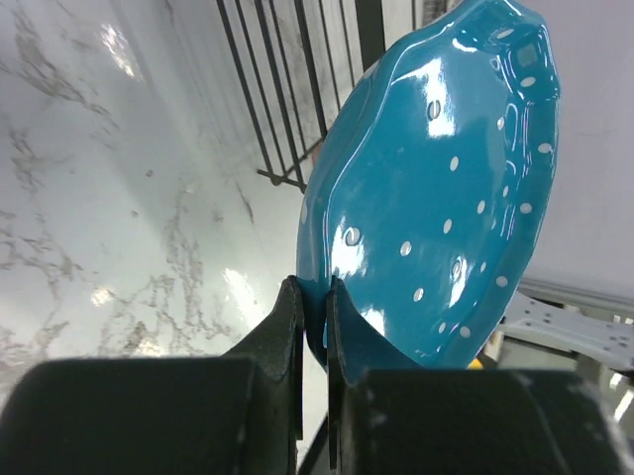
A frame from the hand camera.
From the lens, point (176, 333) is about 0.24 m away.
When point (205, 84) and point (222, 287) are compared by distance to the camera, the closer is point (205, 84).
Depth-wise, of point (245, 184) and point (327, 245), the nearer is point (327, 245).
From point (205, 84) to point (247, 242) it is 0.11 m.
From the viewpoint of this photo, point (317, 45) is 0.31 m away.
